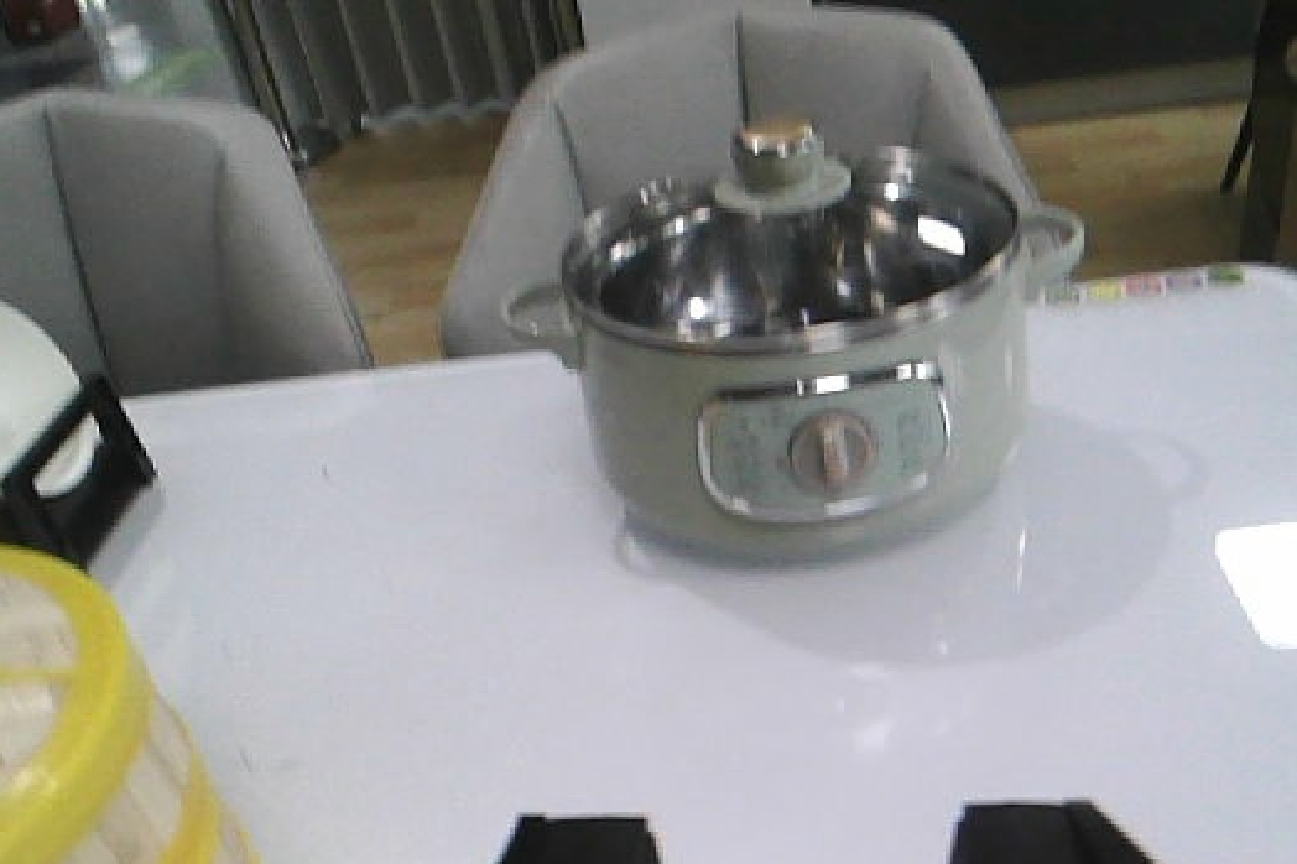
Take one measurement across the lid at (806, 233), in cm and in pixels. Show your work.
Real size ≈ 23.4 cm
Edges: (569, 244), (1016, 224)
Size in the image = √((1016 − 569)² + (244 − 224)²) = 447 px
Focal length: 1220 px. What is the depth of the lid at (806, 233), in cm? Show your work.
Depth = focal length × real size / size in the image = 1220 × 23.4 / 447 = 63.9 cm
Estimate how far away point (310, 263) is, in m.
0.882
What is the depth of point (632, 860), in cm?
10.3
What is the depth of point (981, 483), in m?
0.629
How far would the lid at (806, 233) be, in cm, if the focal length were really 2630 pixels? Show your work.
Depth = focal length × real size / size in the image = 2630 × 23.4 / 447 = 137.7 cm
